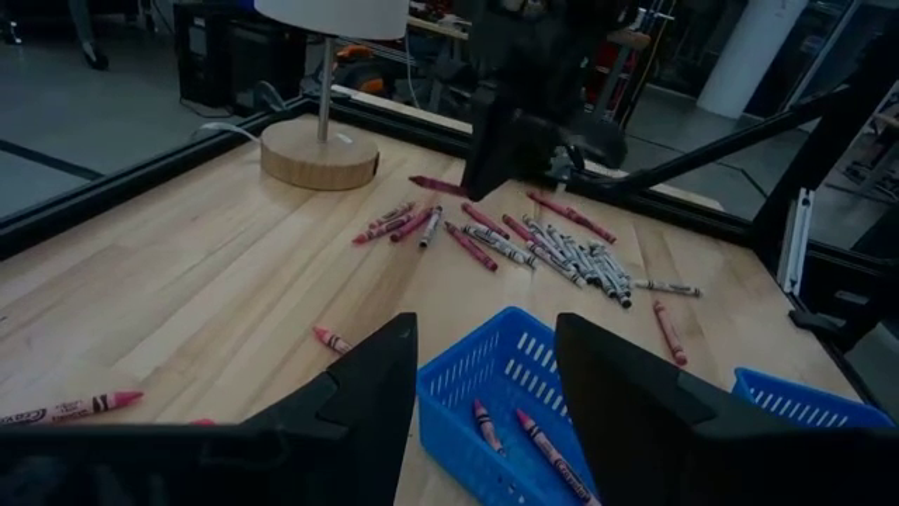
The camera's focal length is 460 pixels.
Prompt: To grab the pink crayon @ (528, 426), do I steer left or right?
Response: Right!

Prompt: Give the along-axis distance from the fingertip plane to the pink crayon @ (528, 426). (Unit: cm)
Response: 15 centimeters or so.

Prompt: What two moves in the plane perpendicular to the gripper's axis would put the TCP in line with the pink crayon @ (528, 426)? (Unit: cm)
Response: The in-plane displacement from the gripper axis to the pink crayon @ (528, 426) amounts to 4 centimeters to the right and 16 centimeters down.

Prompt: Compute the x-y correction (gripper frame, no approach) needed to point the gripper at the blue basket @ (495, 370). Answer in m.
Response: Shift 0.02 meters to the right and 0.14 meters down.

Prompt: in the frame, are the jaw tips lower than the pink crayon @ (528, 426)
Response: No.

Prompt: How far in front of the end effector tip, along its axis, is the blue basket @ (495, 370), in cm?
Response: 19 centimeters or so.

